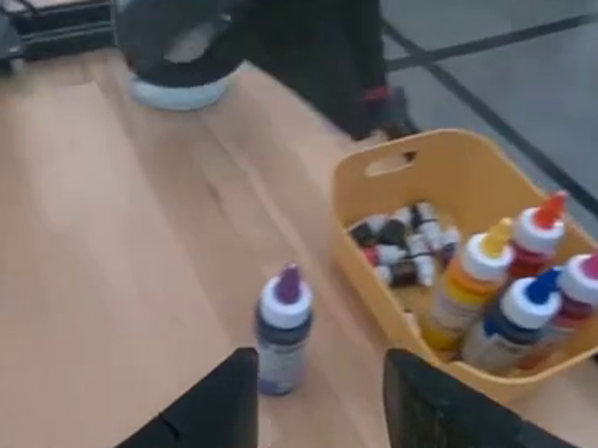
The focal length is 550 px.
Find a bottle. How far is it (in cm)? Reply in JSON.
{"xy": [283, 310], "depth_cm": 30.1}
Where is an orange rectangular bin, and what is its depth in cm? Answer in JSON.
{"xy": [461, 176], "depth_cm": 45.2}
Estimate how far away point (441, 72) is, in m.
2.25
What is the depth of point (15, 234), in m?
0.44
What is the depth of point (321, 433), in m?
0.36
